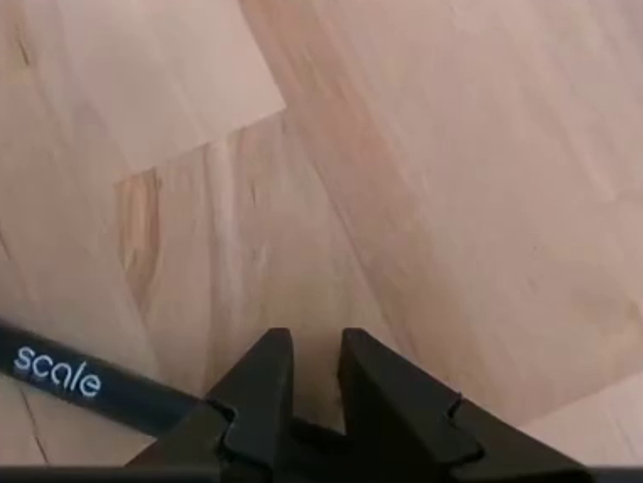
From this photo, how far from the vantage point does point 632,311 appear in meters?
0.103

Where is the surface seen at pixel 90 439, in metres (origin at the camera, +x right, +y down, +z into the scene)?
(-0.044, 0.037, 0.098)

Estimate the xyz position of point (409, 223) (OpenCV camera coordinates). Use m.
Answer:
(0.016, -0.003, 0.102)

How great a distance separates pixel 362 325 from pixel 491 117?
46mm

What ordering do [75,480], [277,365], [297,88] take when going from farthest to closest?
[297,88]
[277,365]
[75,480]

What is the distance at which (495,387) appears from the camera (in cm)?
10.1

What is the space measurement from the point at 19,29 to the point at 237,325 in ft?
0.239

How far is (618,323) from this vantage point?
0.338 feet

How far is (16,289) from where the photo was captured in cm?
10.0

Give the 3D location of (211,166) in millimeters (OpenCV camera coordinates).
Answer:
(-21, -14, 103)

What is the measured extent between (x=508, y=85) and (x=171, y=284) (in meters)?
0.074

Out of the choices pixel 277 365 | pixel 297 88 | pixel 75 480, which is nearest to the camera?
pixel 75 480

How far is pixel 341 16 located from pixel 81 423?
0.092 metres

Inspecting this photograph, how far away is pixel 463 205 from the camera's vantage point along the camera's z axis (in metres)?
0.103

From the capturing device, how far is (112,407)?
0.312 feet

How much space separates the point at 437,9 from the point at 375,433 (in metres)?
0.079

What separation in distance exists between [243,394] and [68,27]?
8.0cm

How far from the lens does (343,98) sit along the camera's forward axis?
10.6cm

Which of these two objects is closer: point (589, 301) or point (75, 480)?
point (75, 480)

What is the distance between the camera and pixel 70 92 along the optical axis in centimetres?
10.3

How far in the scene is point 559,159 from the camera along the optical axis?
0.106 metres

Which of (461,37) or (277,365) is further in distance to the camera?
(461,37)
